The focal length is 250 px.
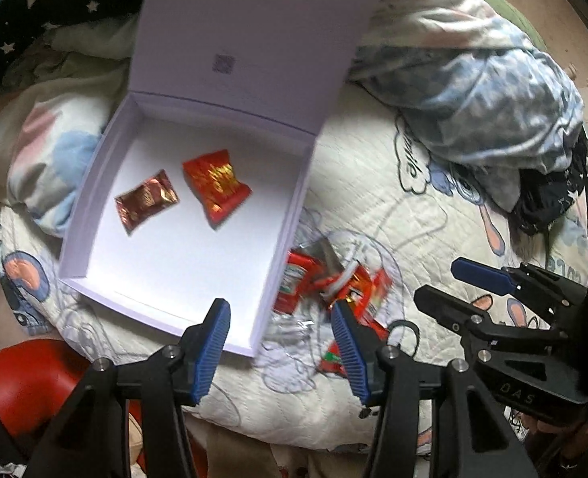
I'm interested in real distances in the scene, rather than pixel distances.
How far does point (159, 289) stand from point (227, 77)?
0.757ft

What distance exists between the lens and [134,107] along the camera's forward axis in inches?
8.77

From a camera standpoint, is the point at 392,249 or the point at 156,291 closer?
the point at 156,291

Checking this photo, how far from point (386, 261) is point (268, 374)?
203mm

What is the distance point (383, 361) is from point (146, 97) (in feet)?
1.022

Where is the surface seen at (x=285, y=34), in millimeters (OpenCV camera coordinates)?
(-5, -167, 151)

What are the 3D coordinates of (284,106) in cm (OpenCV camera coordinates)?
(-0.8, -13.0, 21.8)

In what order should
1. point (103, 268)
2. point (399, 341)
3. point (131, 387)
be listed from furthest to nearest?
point (399, 341) → point (103, 268) → point (131, 387)

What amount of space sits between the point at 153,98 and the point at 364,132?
0.295 metres

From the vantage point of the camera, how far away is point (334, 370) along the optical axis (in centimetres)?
26.3

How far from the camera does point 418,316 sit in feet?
0.995

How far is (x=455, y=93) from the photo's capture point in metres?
0.274

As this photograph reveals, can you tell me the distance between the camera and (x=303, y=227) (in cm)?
29.2

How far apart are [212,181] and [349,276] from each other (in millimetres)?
186

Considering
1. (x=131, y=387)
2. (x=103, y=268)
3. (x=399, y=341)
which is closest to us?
(x=131, y=387)

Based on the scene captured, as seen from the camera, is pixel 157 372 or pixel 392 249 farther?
pixel 392 249

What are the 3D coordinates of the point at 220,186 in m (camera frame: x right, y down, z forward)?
(-0.080, -0.058, 0.258)

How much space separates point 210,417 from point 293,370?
11.6cm

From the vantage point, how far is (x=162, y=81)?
191mm

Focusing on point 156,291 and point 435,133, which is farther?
point 435,133

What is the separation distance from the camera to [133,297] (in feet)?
0.759

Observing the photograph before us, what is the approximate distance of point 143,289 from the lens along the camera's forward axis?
236 mm

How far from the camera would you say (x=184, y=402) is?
0.200ft
